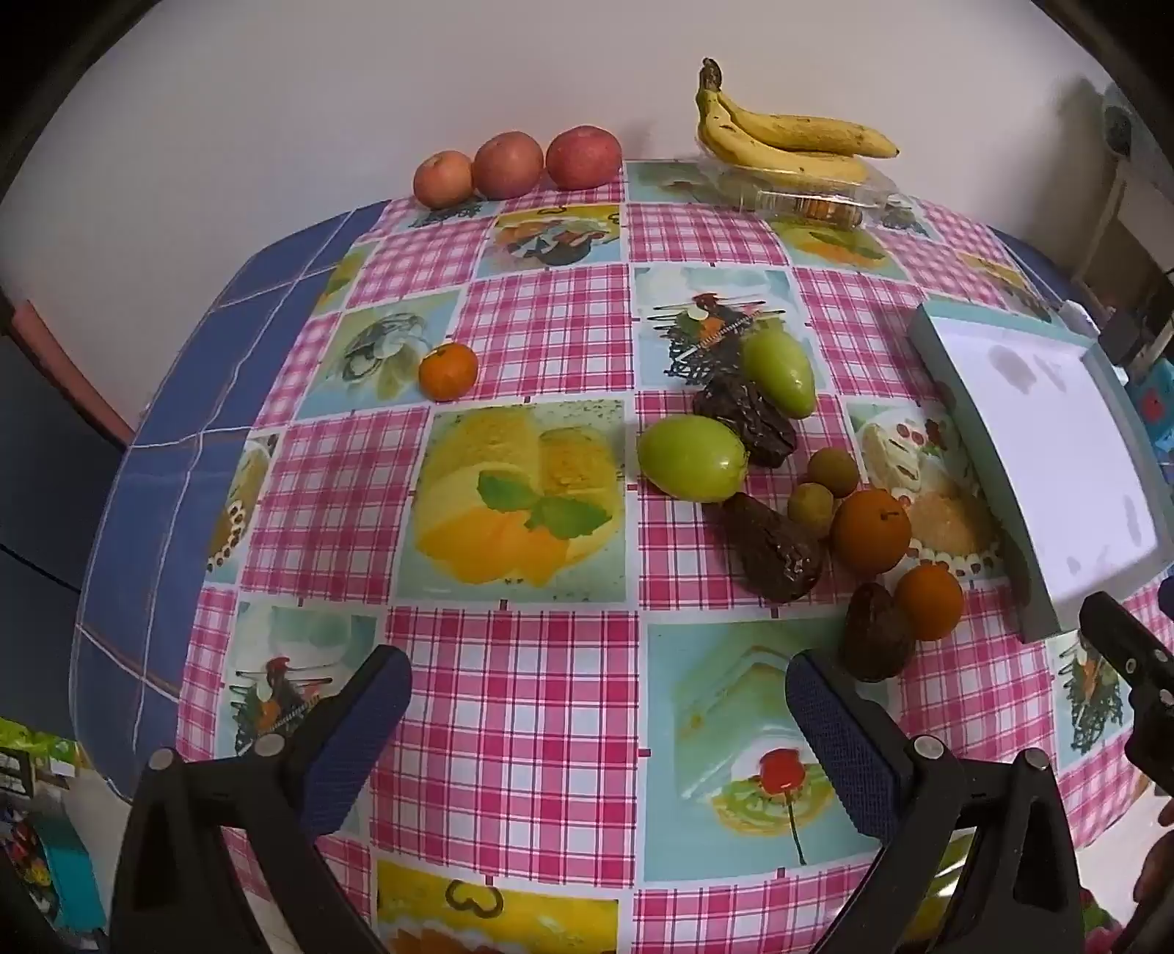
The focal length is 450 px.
- Which way in the image would the small orange @ [450, 365] need to slide to cover the green fruit @ [695, 459], right or left?
- right
- A cursor meant for the small orange @ [450, 365] was placed on the green fruit @ [695, 459] by mistake. Which direction, as seen in this photo, corrects it: right or left?
- left
- Suppose the wrist-camera picture is spun 180 degrees. Of the dark brown fruit @ [780, 558] or the small orange @ [450, 365], which ends up closer to the image's top?
- the dark brown fruit
